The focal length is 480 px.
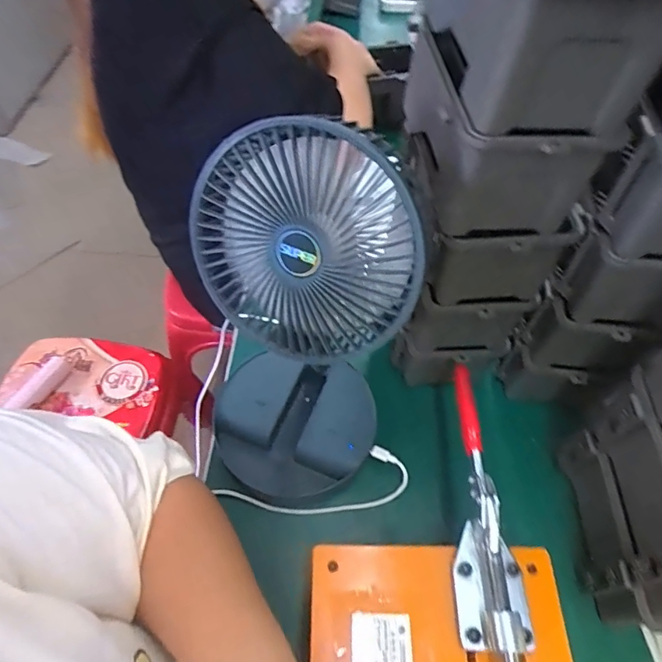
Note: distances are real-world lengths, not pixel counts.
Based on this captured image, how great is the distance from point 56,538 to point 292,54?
515mm

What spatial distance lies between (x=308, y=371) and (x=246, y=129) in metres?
0.278

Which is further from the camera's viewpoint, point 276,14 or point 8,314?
point 8,314

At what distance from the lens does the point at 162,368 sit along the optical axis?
82.6 cm

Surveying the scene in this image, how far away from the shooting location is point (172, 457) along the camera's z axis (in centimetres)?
38.5

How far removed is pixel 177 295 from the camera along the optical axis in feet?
3.072

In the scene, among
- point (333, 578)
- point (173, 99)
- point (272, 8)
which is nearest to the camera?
point (333, 578)

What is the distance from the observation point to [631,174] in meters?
0.298

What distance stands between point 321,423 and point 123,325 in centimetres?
131.0

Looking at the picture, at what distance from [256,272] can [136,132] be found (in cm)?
49.7

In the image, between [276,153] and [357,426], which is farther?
[357,426]

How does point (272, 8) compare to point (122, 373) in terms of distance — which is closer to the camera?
point (122, 373)

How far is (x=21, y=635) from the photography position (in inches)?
8.85

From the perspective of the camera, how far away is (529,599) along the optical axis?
35.0 centimetres

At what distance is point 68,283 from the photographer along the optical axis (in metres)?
1.542

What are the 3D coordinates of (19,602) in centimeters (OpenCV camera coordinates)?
(-14.9, 13.0, 22.8)

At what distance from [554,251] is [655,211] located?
64mm

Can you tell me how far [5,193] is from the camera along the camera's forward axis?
1486mm

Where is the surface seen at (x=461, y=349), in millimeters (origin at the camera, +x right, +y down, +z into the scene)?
(126, 18, 459)

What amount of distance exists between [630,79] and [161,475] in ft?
1.250

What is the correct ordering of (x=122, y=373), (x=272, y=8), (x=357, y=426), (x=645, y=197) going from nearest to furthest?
(x=645, y=197)
(x=357, y=426)
(x=122, y=373)
(x=272, y=8)

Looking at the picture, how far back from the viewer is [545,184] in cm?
29.4

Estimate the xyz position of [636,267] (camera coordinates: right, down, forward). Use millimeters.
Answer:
(213, -44, 332)
